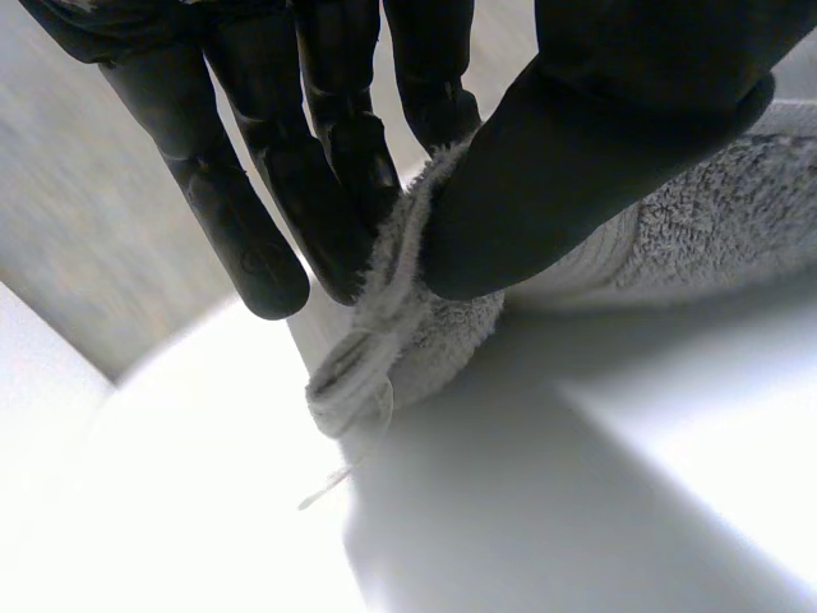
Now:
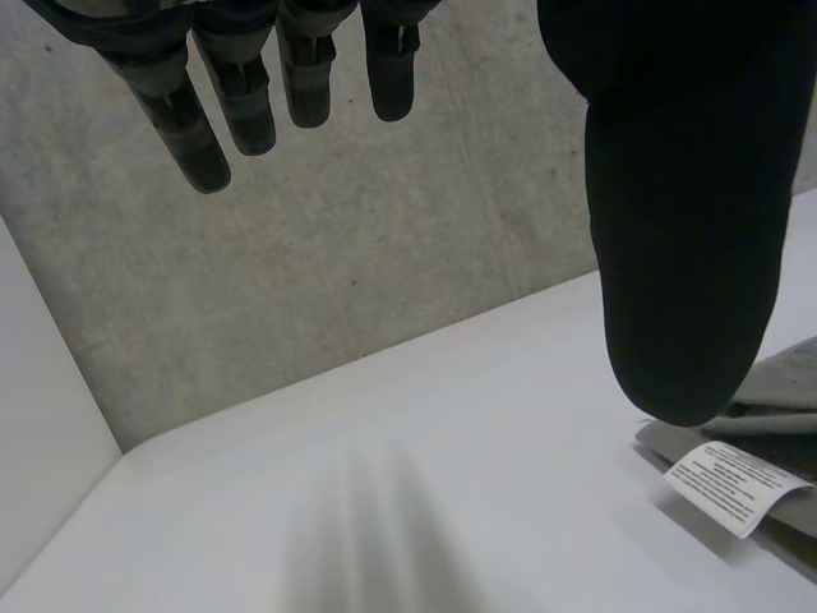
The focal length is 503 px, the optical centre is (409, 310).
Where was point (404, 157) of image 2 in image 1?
out of view
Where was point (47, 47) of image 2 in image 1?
out of view
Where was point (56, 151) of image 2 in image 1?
out of view
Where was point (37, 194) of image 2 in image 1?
out of view
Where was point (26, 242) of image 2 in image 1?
out of view
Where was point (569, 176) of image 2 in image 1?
out of view
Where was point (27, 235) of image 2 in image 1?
out of view
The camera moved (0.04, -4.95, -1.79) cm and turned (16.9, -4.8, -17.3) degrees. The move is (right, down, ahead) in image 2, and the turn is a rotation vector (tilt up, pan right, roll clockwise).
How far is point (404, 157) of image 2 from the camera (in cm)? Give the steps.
Same point in image 1: out of view, so can't triangulate
Depth by eye: about 64.9 cm
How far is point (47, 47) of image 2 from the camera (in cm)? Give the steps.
Same point in image 1: out of view, so can't triangulate
Depth by eye: about 56.0 cm
